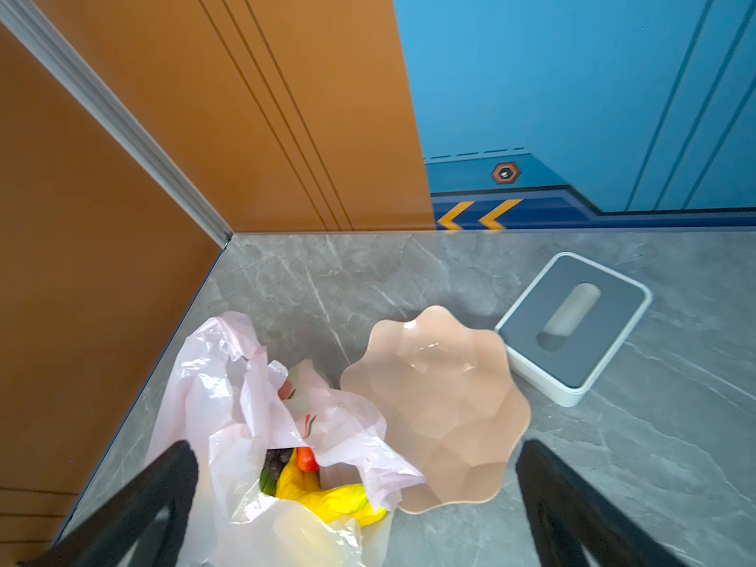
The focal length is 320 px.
Please estimate the fingertips' distance from the beige plate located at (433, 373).
A: 14.7 cm
B: 43.9 cm
C: 25.4 cm
B
Could you say whether the bag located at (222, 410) or the white-rimmed grey box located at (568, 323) is closer to the end effector tips?
A: the bag
B: the white-rimmed grey box
A
